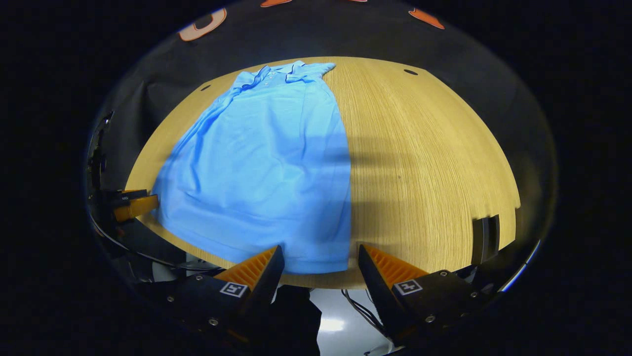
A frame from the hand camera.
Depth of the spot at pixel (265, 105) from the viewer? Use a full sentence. The distance between the lens and the spot at pixel (265, 105) is 25.1 cm.
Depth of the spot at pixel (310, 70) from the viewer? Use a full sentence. The distance between the lens and the spot at pixel (310, 70) is 32.8 cm.
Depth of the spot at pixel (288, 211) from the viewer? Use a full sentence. The distance between the lens and the spot at pixel (288, 211) is 15.2 cm.
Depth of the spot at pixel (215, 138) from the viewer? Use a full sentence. The distance between the lens and the spot at pixel (215, 138) is 22.1 cm.
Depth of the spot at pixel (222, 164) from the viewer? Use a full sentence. The distance between the lens and the spot at pixel (222, 164) is 19.1 cm.
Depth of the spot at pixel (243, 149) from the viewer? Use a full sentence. The distance between the lens and the spot at pixel (243, 149) is 20.0 cm.
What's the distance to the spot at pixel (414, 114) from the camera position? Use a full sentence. The range from the camera to the spot at pixel (414, 114) is 21.5 cm.
